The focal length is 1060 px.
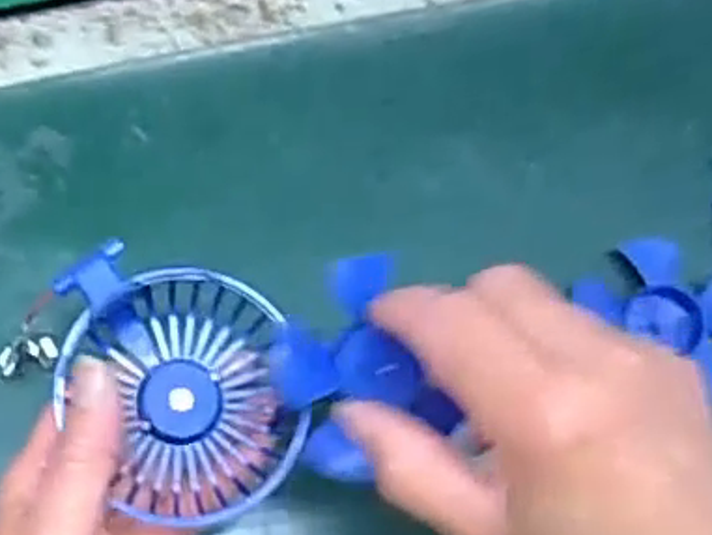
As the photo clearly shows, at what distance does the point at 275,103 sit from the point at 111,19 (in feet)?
0.27

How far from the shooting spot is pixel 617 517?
28.9 centimetres

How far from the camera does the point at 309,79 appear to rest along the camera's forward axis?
0.48 metres

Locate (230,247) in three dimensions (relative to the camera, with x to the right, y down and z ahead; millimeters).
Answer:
(-54, -9, 461)

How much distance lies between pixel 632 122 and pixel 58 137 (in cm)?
25.3

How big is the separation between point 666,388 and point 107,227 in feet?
0.79

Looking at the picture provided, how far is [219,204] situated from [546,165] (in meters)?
0.14

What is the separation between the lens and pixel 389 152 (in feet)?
1.58

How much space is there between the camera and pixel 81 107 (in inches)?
18.11

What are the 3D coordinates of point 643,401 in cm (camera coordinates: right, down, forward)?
(7.5, 3.6, 29.8)

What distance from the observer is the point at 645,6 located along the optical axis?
50.6 cm

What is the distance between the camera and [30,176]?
446mm

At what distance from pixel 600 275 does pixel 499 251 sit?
43 millimetres

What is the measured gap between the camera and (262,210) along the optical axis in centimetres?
47.0

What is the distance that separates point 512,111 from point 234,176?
0.12 meters

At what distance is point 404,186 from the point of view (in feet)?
1.57

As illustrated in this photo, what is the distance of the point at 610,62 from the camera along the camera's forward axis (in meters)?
0.51

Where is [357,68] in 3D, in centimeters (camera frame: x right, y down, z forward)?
(-0.1, -8.7, 48.7)
